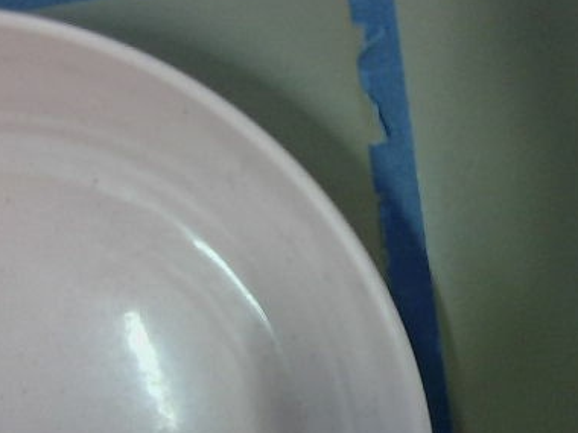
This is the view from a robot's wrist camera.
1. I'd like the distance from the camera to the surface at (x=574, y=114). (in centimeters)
15.2 cm
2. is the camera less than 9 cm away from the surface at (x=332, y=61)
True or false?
False
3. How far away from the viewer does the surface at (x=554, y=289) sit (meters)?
0.155 m
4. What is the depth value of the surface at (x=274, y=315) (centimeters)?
15.4 cm
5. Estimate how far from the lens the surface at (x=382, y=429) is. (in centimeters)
14.5 cm
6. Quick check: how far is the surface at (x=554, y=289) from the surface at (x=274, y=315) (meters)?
0.064 m
